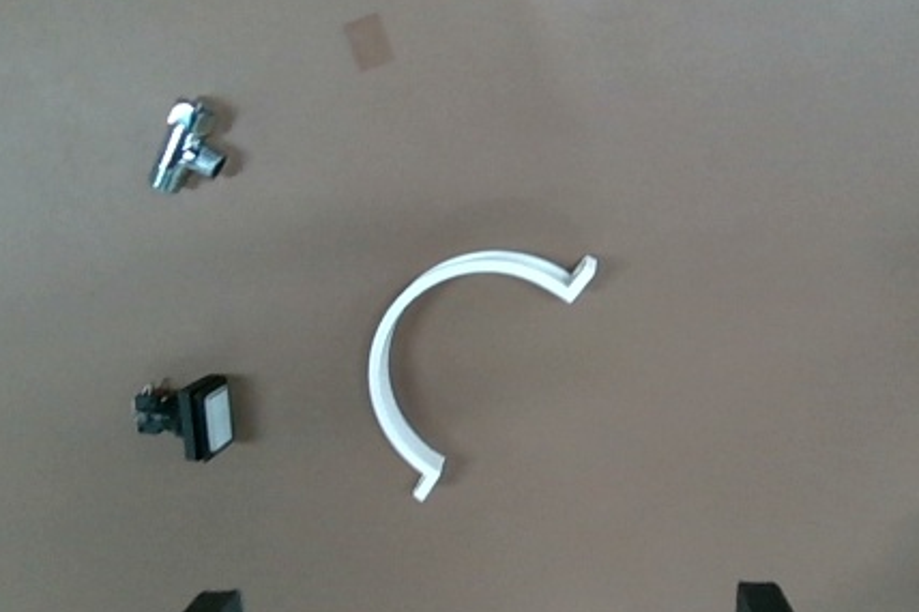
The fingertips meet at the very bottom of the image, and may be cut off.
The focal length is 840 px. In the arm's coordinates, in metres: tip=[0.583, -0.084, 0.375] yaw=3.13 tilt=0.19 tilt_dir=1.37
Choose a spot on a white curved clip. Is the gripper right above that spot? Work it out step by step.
White curved clip: pixel (533, 269)
Going straight down, the gripper lands at: (552, 226)
Gap right in the picture ~ -0.012 m
Gap up in the picture ~ -0.023 m
Picture right, in the arm's axes = (cos(yaw), sin(yaw)) = (cos(3.13), sin(3.13)) = (-1.000, 0.012)
Picture up, in the arm's axes = (-sin(yaw), cos(yaw)) = (-0.012, -1.000)
Move = gap right * picture right + gap up * picture up = -0.012 * (-1.000, 0.012) + (-0.023) * (-0.012, -1.000) = (0.012, 0.023) m
New position = tip + move = (0.583, -0.084) + (0.012, 0.023) = (0.595, -0.061) m
Distance to move = sqrt(0.012**2 + 0.023**2) = 0.026 m
Lined up (within 0.02 m)? 0.026 >= 0.02, so no
